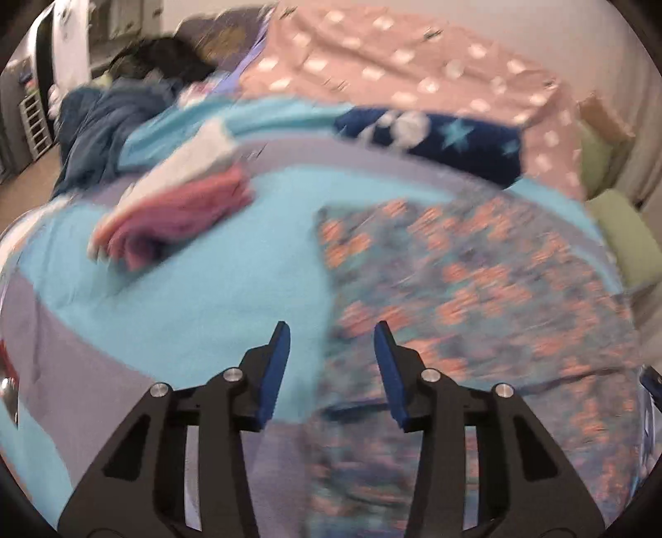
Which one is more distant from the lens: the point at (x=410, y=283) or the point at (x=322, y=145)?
The point at (x=322, y=145)

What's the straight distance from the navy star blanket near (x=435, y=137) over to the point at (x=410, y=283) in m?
Roughly 0.297 m

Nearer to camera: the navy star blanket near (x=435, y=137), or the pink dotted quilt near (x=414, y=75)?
The navy star blanket

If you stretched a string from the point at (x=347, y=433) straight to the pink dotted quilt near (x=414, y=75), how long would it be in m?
Roughly 0.966 m

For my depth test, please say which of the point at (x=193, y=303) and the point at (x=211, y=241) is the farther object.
The point at (x=211, y=241)

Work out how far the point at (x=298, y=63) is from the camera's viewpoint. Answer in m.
Roughly 0.681 m

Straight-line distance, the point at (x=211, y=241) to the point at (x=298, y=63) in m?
Roughly 0.815 m

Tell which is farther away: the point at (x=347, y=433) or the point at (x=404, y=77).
The point at (x=404, y=77)

